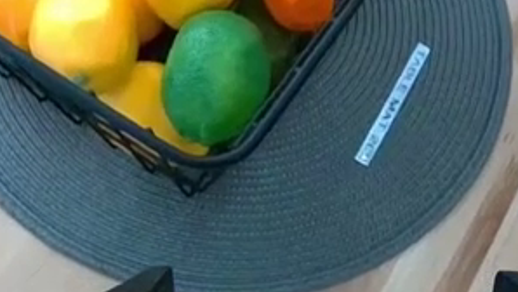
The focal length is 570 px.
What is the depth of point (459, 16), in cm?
38.1
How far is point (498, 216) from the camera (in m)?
0.340
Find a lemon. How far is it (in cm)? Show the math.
Position in the image: (84, 40)
Edges: (37, 5), (136, 54)
Span in the image = sqrt((136 - 37)^2 + (54 - 5)^2) = 110 px
Real span ≈ 4.7 cm
Distance = focal length * real span / span in the image = 570 * 4.7 / 110 = 24.4 cm
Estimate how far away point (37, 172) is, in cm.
30.9
